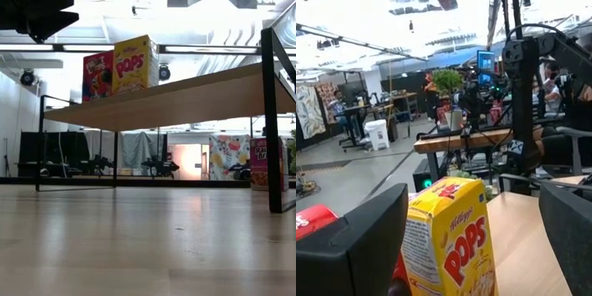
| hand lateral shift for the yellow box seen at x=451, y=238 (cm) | left by 1 |
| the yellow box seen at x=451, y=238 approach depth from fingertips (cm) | 7 |
